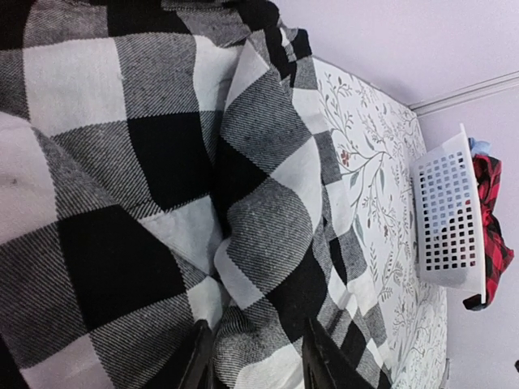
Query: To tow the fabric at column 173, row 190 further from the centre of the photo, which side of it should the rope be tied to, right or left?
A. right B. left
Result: B. left
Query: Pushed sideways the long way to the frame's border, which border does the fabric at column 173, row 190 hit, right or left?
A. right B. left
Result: A. right
